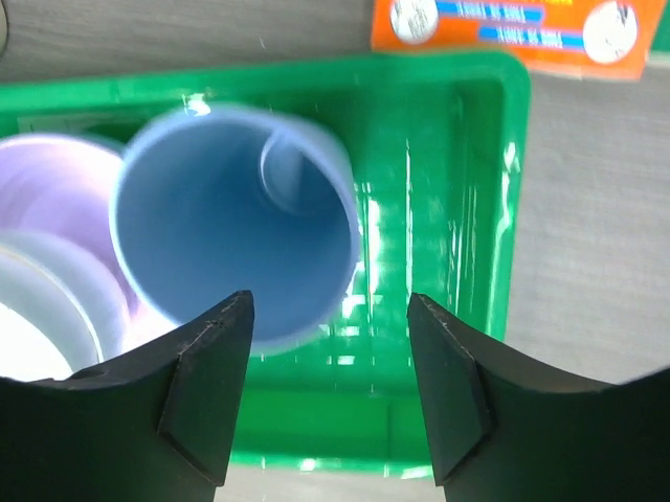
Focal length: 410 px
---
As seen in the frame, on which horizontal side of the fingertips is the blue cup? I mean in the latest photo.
Left
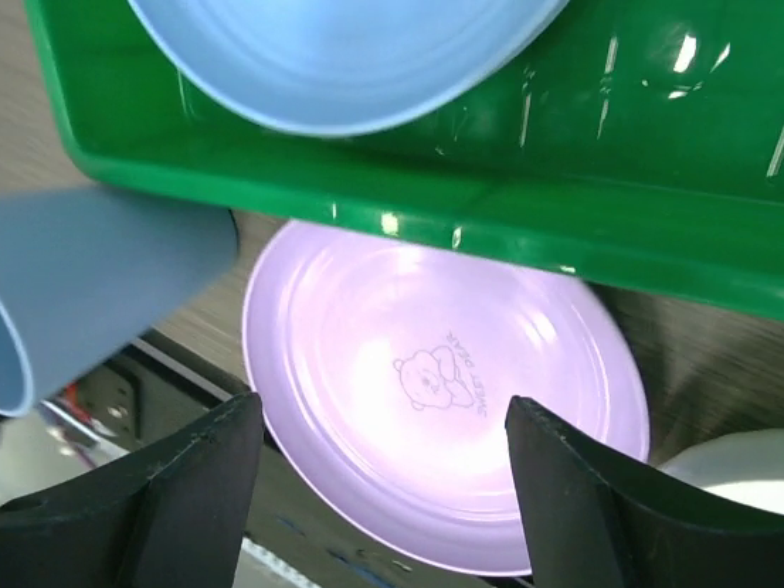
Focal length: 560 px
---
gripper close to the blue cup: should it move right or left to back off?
Right
